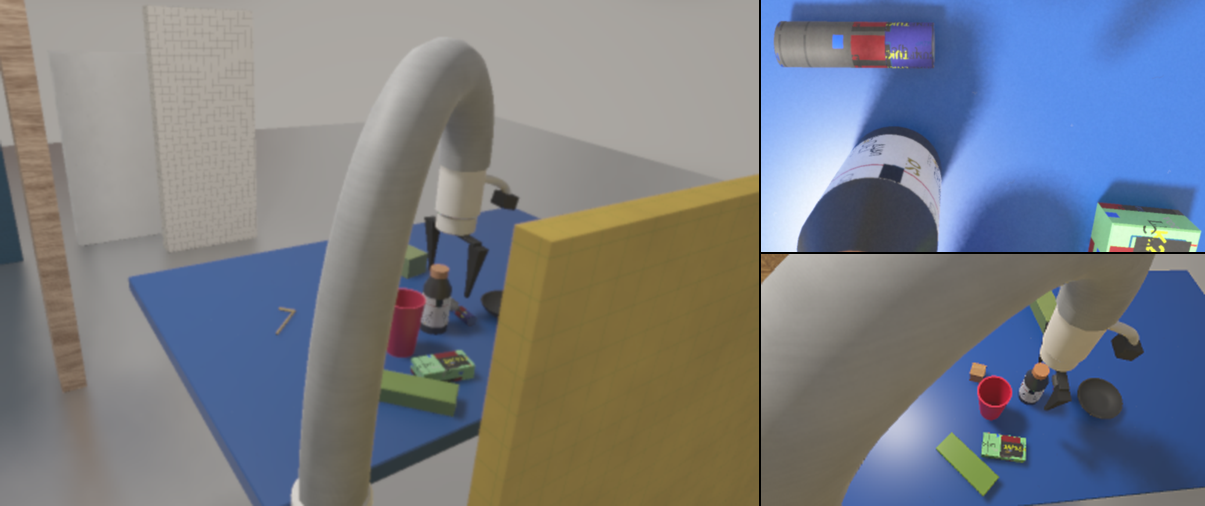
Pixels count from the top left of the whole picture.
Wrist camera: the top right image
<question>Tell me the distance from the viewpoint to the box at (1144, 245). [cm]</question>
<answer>23 centimetres</answer>
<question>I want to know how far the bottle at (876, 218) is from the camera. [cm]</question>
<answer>14 centimetres</answer>
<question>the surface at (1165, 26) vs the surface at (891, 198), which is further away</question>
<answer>the surface at (1165, 26)</answer>
